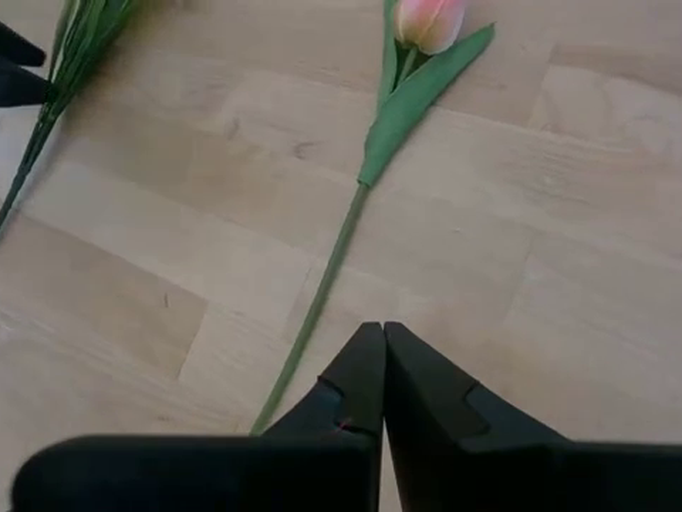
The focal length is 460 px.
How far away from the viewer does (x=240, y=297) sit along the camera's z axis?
254 millimetres

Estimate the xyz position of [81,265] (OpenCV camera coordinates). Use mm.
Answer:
(-171, 6, 299)

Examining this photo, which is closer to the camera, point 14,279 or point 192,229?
point 192,229

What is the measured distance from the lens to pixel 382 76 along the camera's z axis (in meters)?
0.252

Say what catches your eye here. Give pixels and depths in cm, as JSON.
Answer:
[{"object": "pink tulip", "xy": [428, 22], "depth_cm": 21.7}]

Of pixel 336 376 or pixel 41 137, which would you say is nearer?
pixel 336 376

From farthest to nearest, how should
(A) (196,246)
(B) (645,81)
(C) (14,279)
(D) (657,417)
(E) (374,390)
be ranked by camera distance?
(C) (14,279) → (A) (196,246) → (B) (645,81) → (D) (657,417) → (E) (374,390)

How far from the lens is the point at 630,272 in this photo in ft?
0.636

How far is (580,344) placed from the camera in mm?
194

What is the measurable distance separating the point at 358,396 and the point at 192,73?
11.43 inches

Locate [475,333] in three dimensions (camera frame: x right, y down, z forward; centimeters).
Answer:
(6.1, 3.5, 20.9)

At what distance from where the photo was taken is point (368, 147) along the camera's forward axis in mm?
240

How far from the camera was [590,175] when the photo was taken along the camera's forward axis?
8.17 inches

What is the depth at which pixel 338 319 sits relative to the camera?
0.233 meters

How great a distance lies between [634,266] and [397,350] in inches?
6.12

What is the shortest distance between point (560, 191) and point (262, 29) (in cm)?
20.4

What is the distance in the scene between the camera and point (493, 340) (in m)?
0.206

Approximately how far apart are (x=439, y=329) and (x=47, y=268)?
0.264 meters
